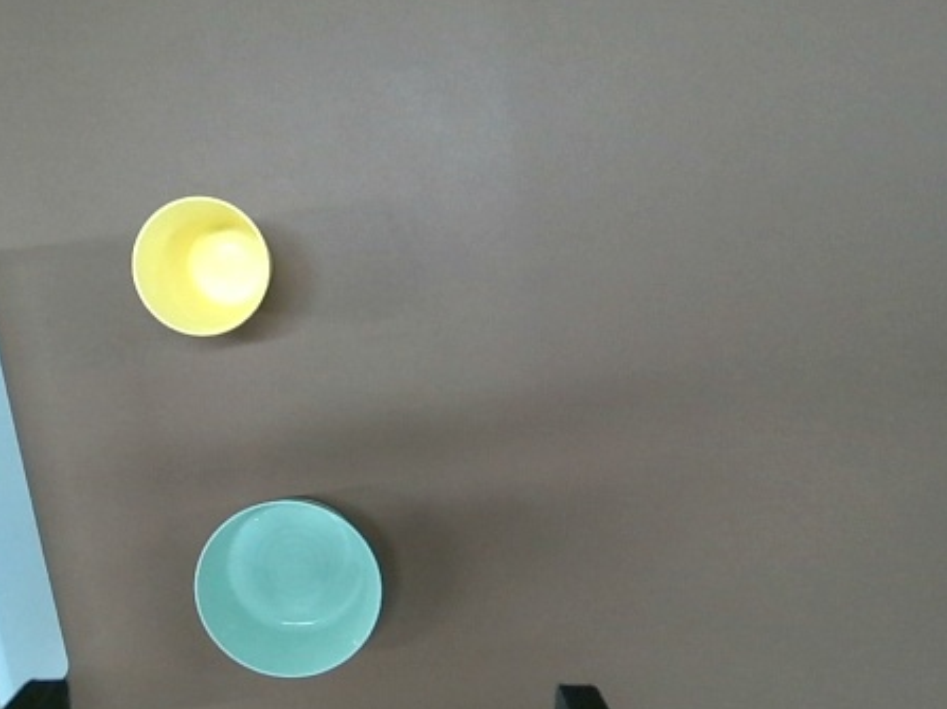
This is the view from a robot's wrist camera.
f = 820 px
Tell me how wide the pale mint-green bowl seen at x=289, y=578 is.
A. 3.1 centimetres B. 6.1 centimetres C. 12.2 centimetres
C
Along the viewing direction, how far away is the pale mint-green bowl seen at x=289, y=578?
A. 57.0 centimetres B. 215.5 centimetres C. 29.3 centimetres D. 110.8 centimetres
A
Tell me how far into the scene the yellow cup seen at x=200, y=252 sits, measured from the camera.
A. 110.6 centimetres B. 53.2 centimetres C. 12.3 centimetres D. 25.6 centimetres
B
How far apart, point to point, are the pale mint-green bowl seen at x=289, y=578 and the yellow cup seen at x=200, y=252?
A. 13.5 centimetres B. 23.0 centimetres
B
